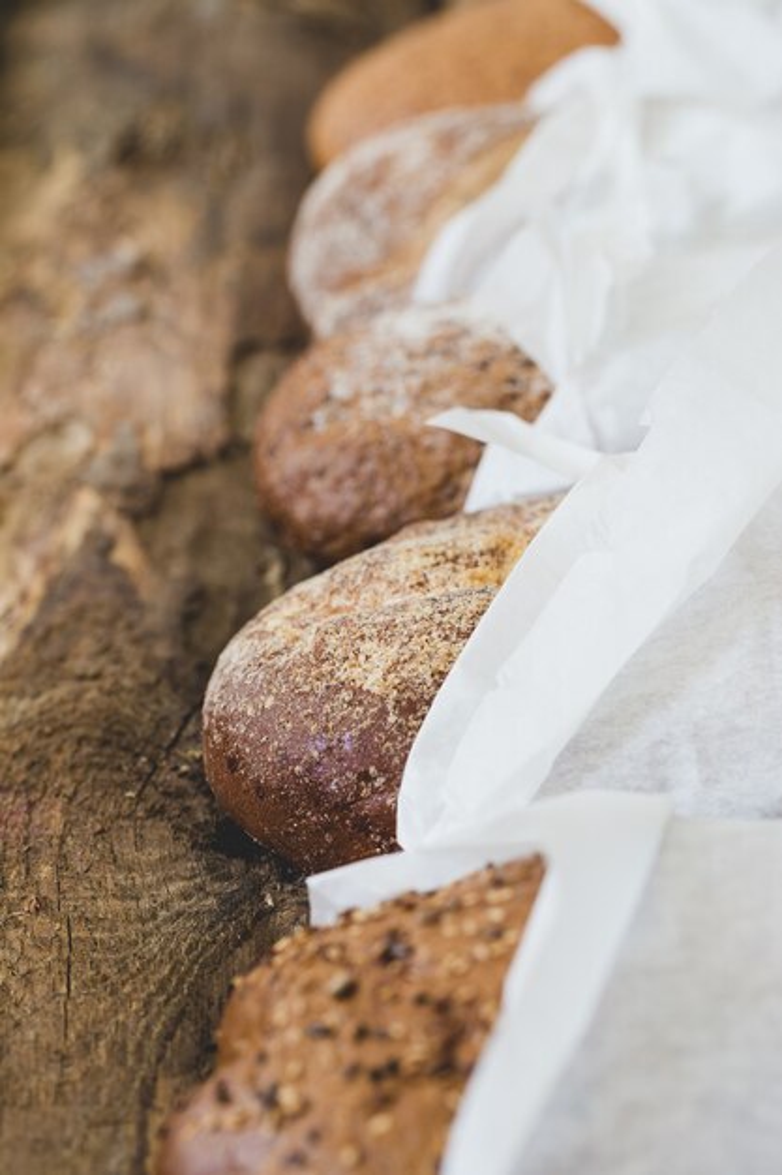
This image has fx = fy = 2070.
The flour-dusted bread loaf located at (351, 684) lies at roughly 55.2 cm from the camera.
